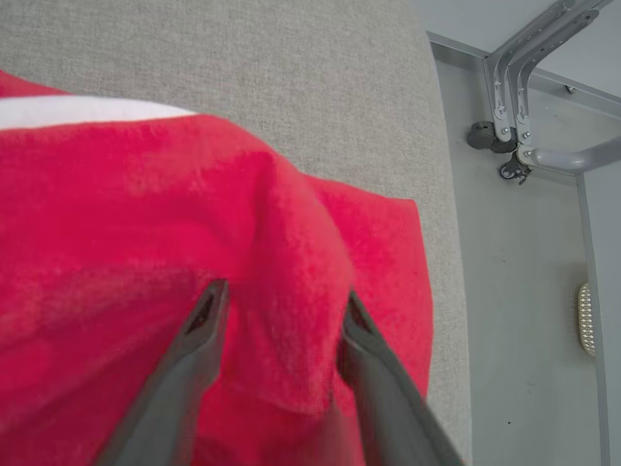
Q1. How far is the surface at <277, 16> from me, looking through this camera, in millimetres? Digits only.
A1. 216

Q2. How far is the surface at <208, 44> from me, looking through this camera, in millimetres? Digits only.
A2. 183

Q3. How far is the surface at <255, 22> from me, looking through this camera, in millimetres? Digits only.
A3. 205

Q4. How far is the surface at <520, 12> from me, looking through this camera, in millimetres? Digits only.
A4. 605

